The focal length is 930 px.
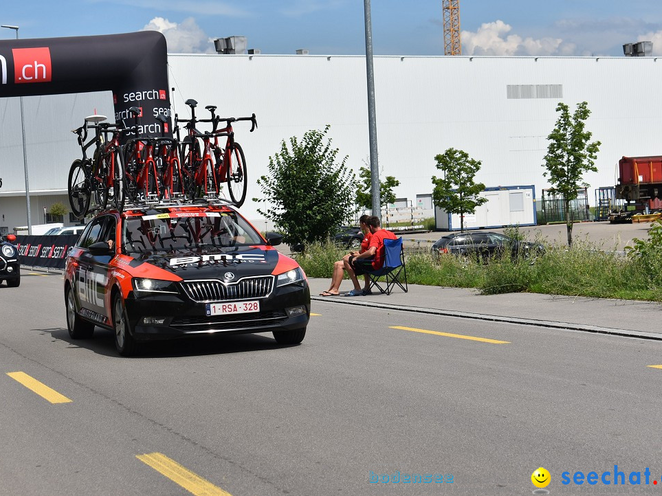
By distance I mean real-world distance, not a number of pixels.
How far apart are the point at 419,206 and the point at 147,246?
5772 cm

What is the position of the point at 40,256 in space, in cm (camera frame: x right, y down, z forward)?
(-1124, 33, 3590)

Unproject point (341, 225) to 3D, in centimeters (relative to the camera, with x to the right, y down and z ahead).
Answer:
(31, -63, 2627)

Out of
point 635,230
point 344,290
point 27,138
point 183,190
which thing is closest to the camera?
point 183,190

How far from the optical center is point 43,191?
7223 cm

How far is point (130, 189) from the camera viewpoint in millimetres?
13504

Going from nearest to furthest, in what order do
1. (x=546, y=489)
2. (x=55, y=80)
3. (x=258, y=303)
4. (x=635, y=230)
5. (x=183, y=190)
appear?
(x=546, y=489) < (x=258, y=303) < (x=183, y=190) < (x=55, y=80) < (x=635, y=230)

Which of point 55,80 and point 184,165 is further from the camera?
point 55,80

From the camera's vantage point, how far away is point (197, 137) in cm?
1384

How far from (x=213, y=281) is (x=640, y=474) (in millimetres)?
5638

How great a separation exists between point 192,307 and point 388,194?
163 ft

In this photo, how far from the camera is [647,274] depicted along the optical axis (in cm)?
1429

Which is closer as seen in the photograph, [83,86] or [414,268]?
[414,268]

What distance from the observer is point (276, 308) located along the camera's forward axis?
10001mm

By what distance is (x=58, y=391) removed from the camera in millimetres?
8291

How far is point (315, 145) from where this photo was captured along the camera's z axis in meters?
25.7

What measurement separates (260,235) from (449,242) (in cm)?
1710

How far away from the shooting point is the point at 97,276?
1110 cm

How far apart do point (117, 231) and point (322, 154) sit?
1502 cm

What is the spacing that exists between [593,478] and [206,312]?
5469mm

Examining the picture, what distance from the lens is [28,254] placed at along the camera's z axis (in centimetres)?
3757

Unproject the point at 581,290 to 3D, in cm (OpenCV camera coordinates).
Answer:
(390, 66, 1453)

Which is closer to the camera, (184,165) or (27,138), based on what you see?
(184,165)
